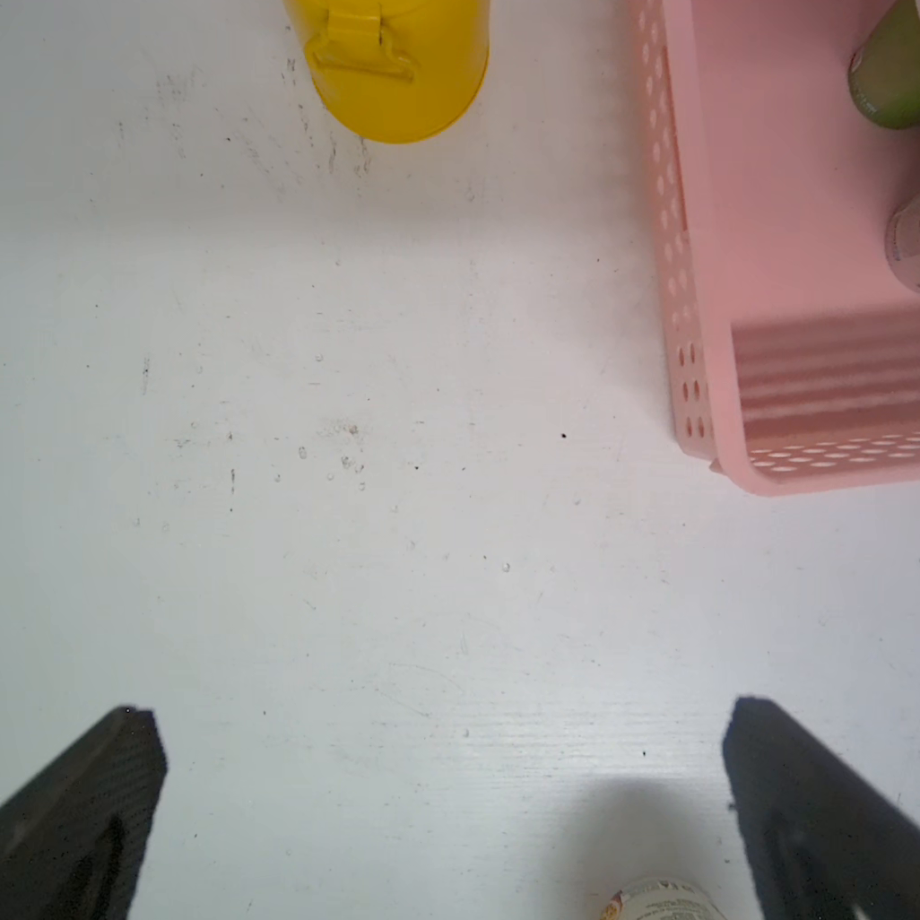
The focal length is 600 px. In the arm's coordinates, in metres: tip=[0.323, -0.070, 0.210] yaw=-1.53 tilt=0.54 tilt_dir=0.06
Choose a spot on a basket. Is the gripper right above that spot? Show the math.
Basket: at (841, 380)
Where the gripper would land: (452, 530)
Offset right in the picture: about 0.189 m
Offset up in the picture: about 0.068 m
Picture right, in the arm's axes = (cos(yaw), sin(yaw)) = (cos(-1.53), sin(-1.53)) = (0.041, -0.999)
Picture up, in the arm's axes = (-sin(yaw), cos(yaw)) = (0.999, 0.041)
Move = offset right * picture right + offset up * picture up = 0.189 * (0.041, -0.999) + 0.068 * (0.999, 0.041) = (0.076, -0.186) m
Target = tip + move = (0.323, -0.070) + (0.076, -0.186) = (0.399, -0.256) m
Length of the move = sqrt(0.076^2 + (-0.186)^2) = 0.201 m
Lined up (within 0.02 m)? 0.201 >= 0.02, so no
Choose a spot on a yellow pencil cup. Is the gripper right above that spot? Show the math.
Yellow pencil cup: at (398, 32)
Where the gripper would land: (452, 530)
Offset right in the picture: about -0.018 m
Offset up in the picture: about 0.177 m
Picture right, in the arm's axes = (cos(yaw), sin(yaw)) = (cos(-1.53), sin(-1.53)) = (0.041, -0.999)
Picture up, in the arm's axes = (-sin(yaw), cos(yaw)) = (0.999, 0.041)
Move = offset right * picture right + offset up * picture up = -0.018 * (0.041, -0.999) + 0.177 * (0.999, 0.041) = (0.176, 0.025) m
Target = tip + move = (0.323, -0.070) + (0.176, 0.025) = (0.499, -0.045) m
Length of the move = sqrt(0.176^2 + 0.025^2) = 0.178 m
Lined up (within 0.02 m)? 0.178 >= 0.02, so no
